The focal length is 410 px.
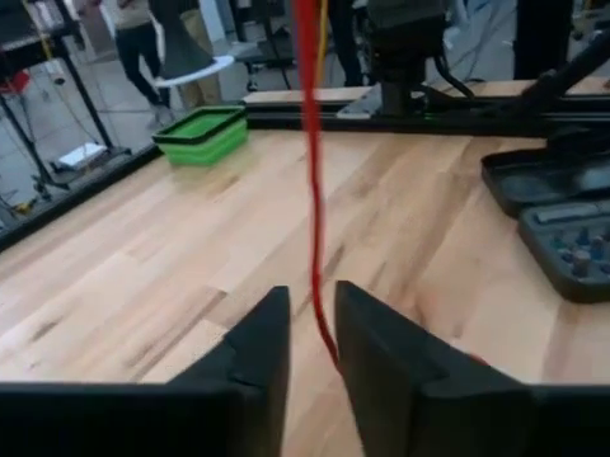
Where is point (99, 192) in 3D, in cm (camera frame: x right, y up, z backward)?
(-31.4, 5.6, -60.5)

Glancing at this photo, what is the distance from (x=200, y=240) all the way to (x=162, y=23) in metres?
1.786

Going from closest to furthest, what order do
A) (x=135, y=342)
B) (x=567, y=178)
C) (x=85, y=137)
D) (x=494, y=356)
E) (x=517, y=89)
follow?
(x=494, y=356), (x=135, y=342), (x=567, y=178), (x=517, y=89), (x=85, y=137)

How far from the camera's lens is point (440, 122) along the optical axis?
1.675ft

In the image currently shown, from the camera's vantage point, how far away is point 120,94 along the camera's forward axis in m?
3.811

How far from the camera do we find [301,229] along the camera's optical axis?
409 mm

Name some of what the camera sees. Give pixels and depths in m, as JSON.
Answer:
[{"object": "dark tool case", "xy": [591, 235], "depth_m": 0.296}]

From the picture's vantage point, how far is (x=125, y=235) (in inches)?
18.59

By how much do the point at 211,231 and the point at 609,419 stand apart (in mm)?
422

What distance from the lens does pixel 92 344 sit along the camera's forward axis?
32.7 centimetres

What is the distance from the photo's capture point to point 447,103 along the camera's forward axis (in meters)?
0.531

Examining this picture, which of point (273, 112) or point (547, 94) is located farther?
point (273, 112)

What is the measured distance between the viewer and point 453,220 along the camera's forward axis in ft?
1.220

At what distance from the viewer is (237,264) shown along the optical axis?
1.250 feet

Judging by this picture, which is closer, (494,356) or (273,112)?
(494,356)

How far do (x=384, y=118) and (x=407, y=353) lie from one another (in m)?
0.514

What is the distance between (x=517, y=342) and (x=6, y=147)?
392.0 cm

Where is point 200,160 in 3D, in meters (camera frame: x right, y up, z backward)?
(-0.154, 0.099, -0.591)
